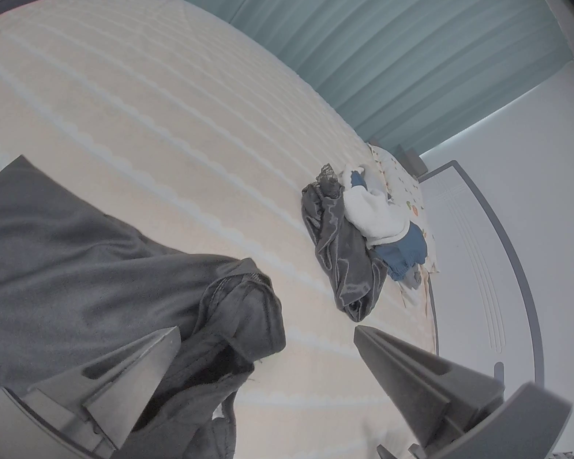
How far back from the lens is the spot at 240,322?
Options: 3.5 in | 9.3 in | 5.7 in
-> 5.7 in
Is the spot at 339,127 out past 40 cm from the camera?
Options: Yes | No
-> Yes
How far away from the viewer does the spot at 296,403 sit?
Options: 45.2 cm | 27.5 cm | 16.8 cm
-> 16.8 cm
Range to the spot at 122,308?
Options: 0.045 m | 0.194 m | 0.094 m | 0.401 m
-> 0.094 m
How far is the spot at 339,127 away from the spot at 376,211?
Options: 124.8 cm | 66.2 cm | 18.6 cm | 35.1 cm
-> 66.2 cm
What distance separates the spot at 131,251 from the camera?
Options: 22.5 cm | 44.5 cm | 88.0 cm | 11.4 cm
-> 11.4 cm
